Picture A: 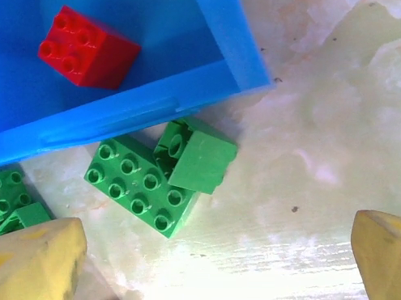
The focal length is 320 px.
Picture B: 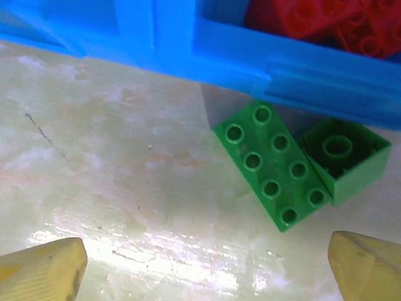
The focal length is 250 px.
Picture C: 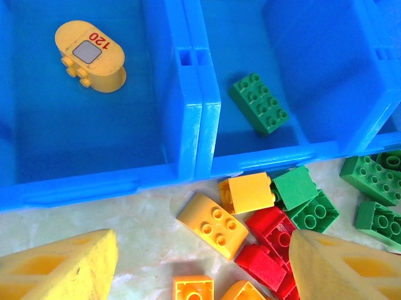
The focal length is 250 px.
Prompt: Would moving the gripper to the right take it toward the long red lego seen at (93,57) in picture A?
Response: No

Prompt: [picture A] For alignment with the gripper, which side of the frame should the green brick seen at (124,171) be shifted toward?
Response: Right

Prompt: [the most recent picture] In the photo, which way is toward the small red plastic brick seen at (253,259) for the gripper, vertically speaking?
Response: Down

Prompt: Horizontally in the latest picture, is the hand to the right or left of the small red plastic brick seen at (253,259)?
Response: Left

